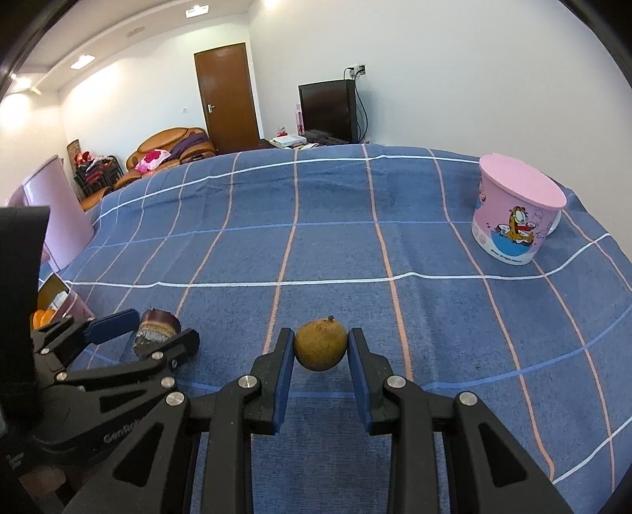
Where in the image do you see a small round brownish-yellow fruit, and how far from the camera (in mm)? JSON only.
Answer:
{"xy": [321, 345], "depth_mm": 108}

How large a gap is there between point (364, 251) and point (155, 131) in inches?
170.21

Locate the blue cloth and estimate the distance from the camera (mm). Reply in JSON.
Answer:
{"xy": [336, 245], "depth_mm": 227}

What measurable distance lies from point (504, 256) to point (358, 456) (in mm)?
217

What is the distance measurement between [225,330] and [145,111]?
4.379m

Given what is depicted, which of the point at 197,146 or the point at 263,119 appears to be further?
the point at 263,119

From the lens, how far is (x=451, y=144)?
87.0 cm

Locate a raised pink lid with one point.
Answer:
(523, 180)

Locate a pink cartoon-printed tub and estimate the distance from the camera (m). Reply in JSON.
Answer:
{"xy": [516, 210], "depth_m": 0.154}

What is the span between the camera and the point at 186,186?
0.304 metres

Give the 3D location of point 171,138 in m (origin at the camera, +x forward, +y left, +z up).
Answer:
(2.707, 2.185, 1.980)

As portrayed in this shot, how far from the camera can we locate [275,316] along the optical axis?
173 millimetres

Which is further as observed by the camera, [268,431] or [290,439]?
[290,439]

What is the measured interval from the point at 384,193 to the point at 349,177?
1.79 inches

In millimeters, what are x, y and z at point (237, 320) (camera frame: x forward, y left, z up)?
(173, 61, -36)

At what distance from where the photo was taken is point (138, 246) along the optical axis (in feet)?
0.895

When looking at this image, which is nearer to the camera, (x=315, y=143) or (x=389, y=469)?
(x=389, y=469)

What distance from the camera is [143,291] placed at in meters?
0.204

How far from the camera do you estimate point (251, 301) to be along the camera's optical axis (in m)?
0.185

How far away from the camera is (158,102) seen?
98.65 inches

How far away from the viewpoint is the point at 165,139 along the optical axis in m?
2.680
